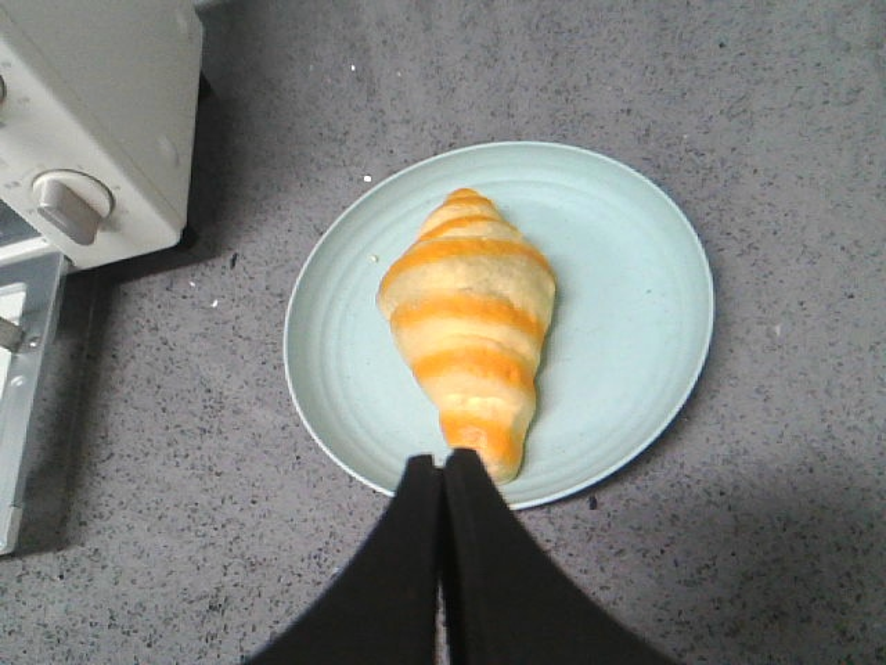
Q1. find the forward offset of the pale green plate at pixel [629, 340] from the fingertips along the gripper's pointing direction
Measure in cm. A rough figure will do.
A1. ~19 cm

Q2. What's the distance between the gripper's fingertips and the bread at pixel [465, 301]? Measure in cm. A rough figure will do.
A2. ~18 cm

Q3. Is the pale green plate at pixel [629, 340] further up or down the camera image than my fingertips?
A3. up

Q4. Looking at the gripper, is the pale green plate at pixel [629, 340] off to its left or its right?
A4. right

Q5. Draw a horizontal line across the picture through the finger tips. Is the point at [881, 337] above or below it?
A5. above

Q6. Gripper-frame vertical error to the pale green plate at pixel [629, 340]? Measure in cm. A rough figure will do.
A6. 5 cm down

